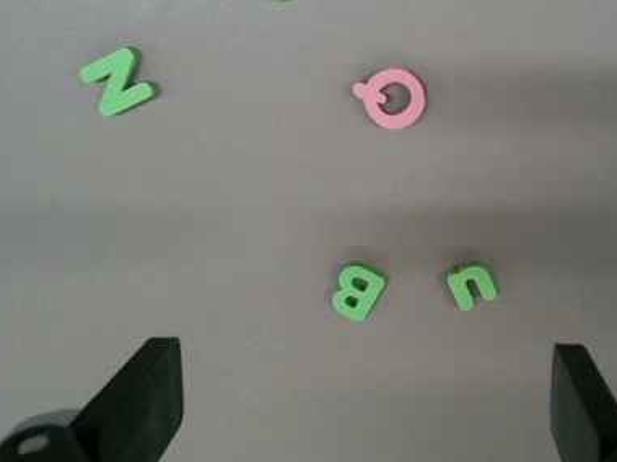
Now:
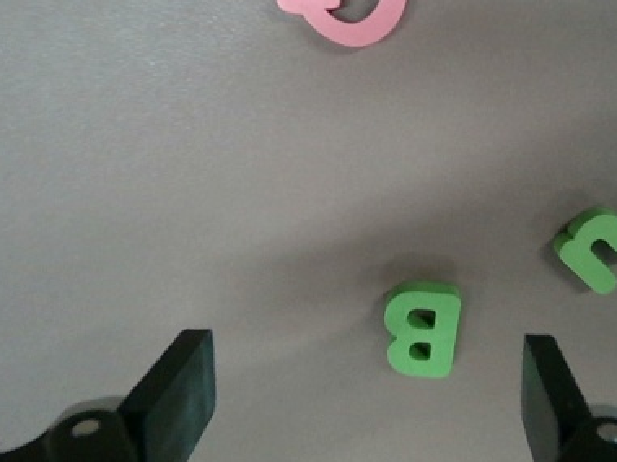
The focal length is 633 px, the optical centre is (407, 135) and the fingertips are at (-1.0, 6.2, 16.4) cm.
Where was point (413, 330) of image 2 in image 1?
[352, 289]
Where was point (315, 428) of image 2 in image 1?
[274, 322]
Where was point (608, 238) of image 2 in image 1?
[477, 280]
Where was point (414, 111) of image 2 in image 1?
[401, 172]
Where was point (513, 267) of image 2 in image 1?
[420, 276]
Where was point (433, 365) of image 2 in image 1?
[355, 312]
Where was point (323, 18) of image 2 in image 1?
[373, 106]
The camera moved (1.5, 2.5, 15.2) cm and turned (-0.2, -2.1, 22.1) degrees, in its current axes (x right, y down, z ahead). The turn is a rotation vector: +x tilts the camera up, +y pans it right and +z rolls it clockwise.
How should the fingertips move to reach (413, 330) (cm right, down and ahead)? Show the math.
In image 1: (352, 289)
Lens distortion: small
Corrected for the turn = (352, 289) rotated by (0.2, 2.1, -22.1) degrees = (436, 292)
Parallax in y = 292 − 330 = -38 px
Pixels from centre = 292 − 135 = 157 px
Depth = (focal length × move down − pixels from centre × move ahead) / parallax = (633 × 2.5 − 157 × 15.2) / (-38) = (1582.5 − 2386.4) / (-38) = -803.9 / (-38) = 21.2 cm
Right of the camera = (x − centre x) × depth / focal length = (413 − 407) × 21.2 / 633 = 0.2 cm
Down from the camera = (y − centre y) × depth / focal length = (330 − 135) × 21.2 / 633 = 6.5 cm
Offset = (right, down, depth) − fingertips = (0.2, 6.5, 21.2) − (-1.0, 6.2, 16.4) = (1.2, 0.3, 4.8) cm
Between the fingers? no
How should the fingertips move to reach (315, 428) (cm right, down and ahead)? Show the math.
In image 1: (274, 322)
Lens distortion: small
Corrected for the turn = (274, 322) rotated by (0.2, 2.1, -22.1) degrees = (377, 350)
Parallax in y = 350 − 428 = -78 px
Pixels from centre = 350 − 135 = 215 px
Depth = (focal length × move down − pixels from centre × move ahead) / parallax = (633 × 2.5 − 215 × 15.2) / (-78) = (1582.5 − 3268) / (-78) = -1685.5 / (-78) = 21.6 cm
Right of the camera = (x − centre x) × depth / focal length = (315 − 407) × 21.6 / 633 = -3.1 cm
Down from the camera = (y − centre y) × depth / focal length = (428 − 135) × 21.6 / 633 = 10.0 cm
Offset = (right, down, depth) − fingertips = (-3.1, 10.0, 21.6) − (-1.0, 6.2, 16.4) = (-2.1, 3.8, 5.2) cm
Between the fingers? no
